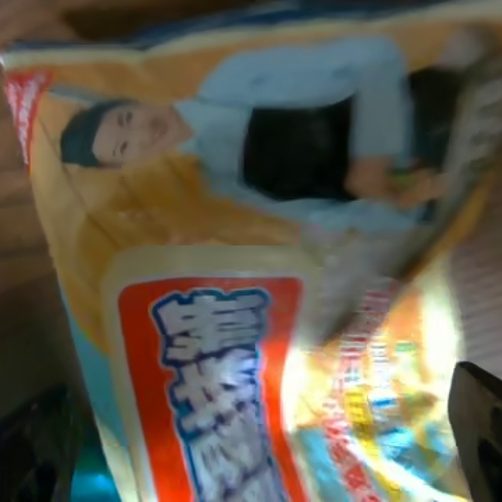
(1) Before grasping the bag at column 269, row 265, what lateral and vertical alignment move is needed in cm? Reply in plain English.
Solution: To center the bag at column 269, row 265 on the tool axis, the gripper moves 0.4 centimeters to the right and 2.9 centimeters up.
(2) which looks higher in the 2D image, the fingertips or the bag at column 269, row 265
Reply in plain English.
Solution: The bag at column 269, row 265 is higher in the 2D image.
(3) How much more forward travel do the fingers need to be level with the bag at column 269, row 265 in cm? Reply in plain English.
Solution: The approach-axis offset between the TCP and the bag at column 269, row 265 is 1.3 centimeters.
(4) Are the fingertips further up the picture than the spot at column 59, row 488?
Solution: Yes.
